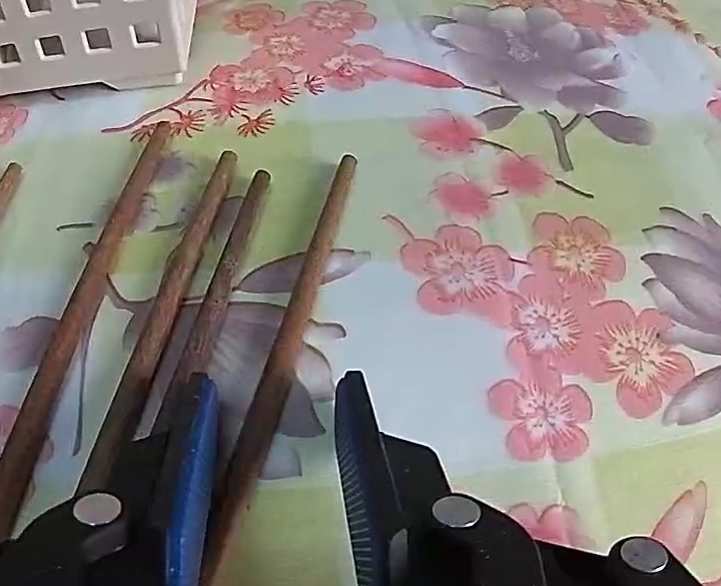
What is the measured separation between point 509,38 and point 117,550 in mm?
224

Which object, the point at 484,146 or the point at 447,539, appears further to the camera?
the point at 484,146

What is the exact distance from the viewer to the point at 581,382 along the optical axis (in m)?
0.143

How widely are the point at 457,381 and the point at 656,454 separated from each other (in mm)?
53

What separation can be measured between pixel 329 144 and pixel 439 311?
66 mm

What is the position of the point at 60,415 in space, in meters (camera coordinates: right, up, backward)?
(-0.069, -0.030, -0.130)

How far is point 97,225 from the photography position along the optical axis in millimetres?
163

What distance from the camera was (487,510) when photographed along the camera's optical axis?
81 millimetres

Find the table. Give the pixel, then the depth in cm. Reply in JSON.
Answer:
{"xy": [671, 283], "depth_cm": 16.1}

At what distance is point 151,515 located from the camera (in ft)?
0.257

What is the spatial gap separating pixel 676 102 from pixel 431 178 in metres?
0.115

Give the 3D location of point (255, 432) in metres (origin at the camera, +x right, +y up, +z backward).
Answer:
(-0.022, -0.031, -0.131)

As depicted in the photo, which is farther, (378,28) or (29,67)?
(378,28)

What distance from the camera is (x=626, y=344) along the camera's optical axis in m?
0.149

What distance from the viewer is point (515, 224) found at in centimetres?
16.9

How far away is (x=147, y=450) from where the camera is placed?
9.3 cm

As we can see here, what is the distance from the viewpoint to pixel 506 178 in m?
0.180

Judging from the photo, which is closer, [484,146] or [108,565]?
[108,565]
